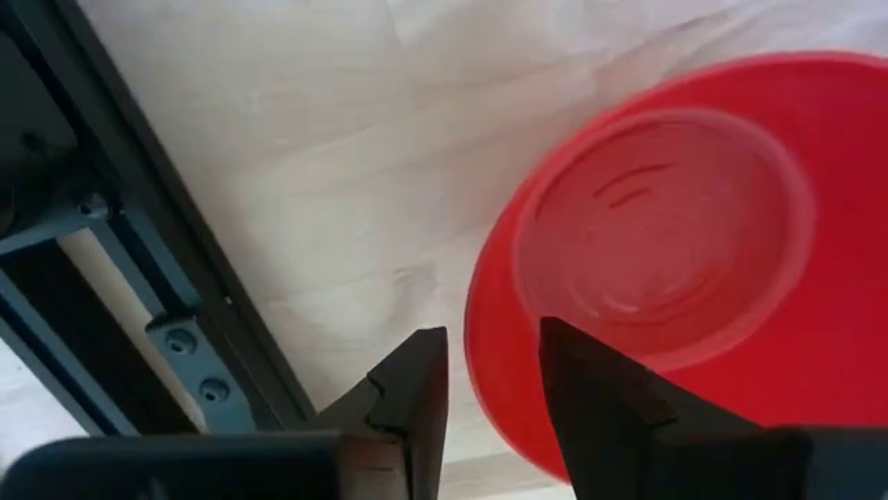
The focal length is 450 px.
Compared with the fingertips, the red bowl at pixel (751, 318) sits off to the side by 7.8 centimetres right.
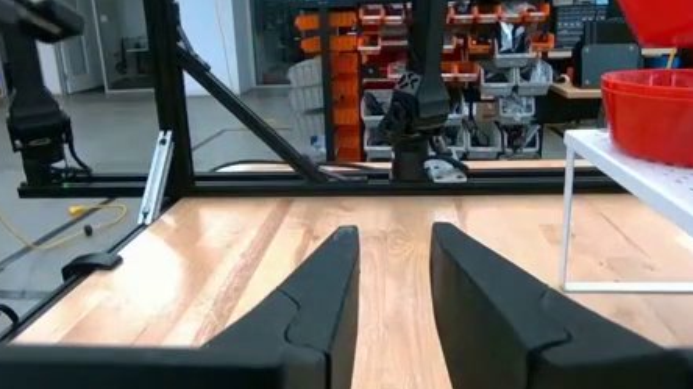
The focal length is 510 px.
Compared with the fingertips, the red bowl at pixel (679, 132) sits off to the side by 20.4 centimetres right.
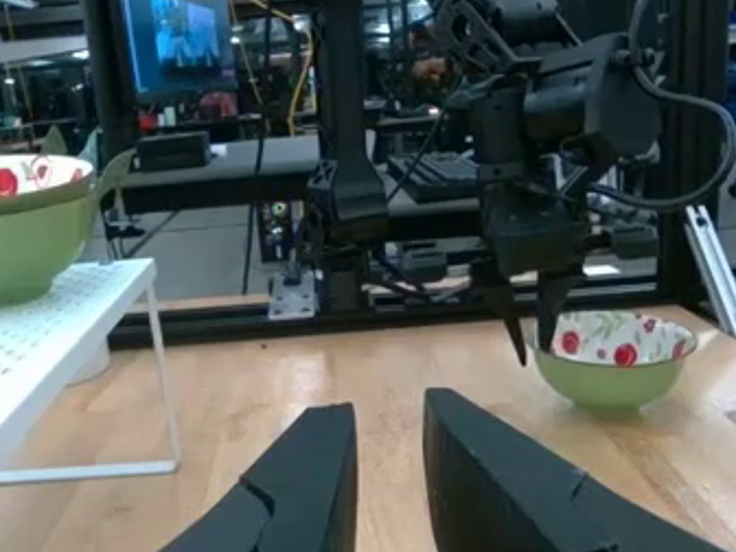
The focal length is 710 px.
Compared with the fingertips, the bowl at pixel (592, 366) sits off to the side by 18.1 centimetres right.
